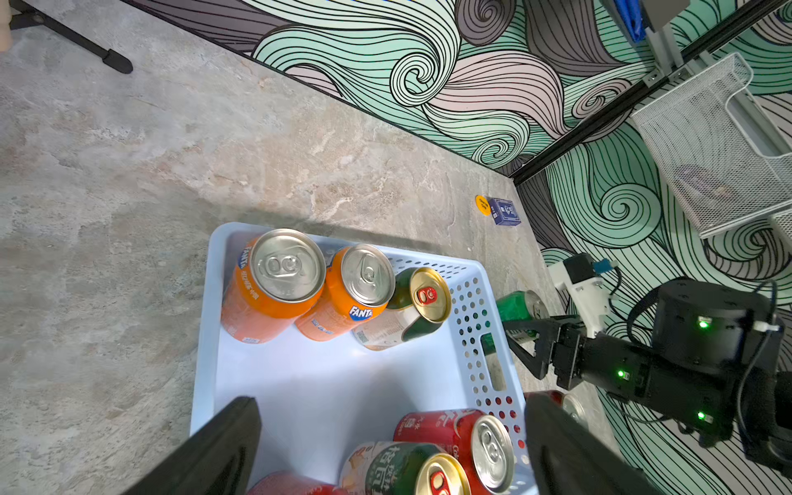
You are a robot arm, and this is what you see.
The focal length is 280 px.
1. How far should the hand move laterally to line up with the gold-topped can seen at (416, 312)? Round it. Reply in plain English.
Estimate: 1 in right.
2. Using the camera on my hand, how far up or down is the red can seen at (468, 432) from where I point? Round it. Reply in plain English.
Target offset 6 in down.
3. Still short of the orange can seen at (361, 281) after the jaws advance 3.7 in straight ahead? Yes or no?
yes
4. How much further along its pointing direction must the tool tip go to reach the level of the gold-topped can seen at (416, 312)? Round it. Reply in plain English.
6 in in the pointing direction.
5. How big is the gap between the gripper tips and the basket seen at (334, 392)? Round it. Reply in plain English.
9 in from the fingertips.
